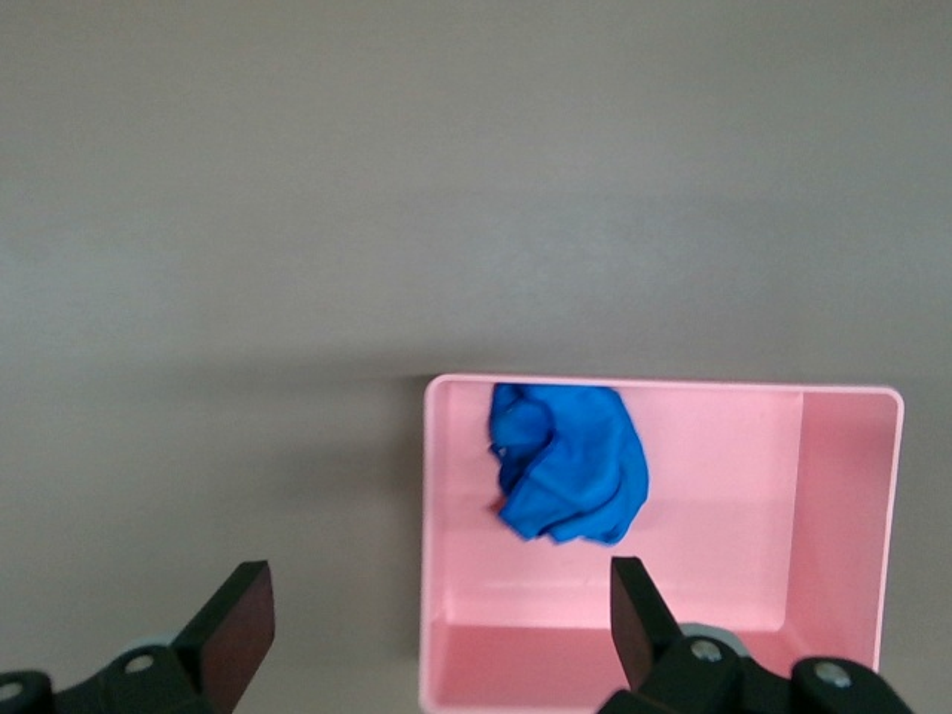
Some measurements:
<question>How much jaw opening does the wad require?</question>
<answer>about 12.0 cm</answer>
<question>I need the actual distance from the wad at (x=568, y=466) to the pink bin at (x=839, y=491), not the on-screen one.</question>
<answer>about 21.2 cm</answer>
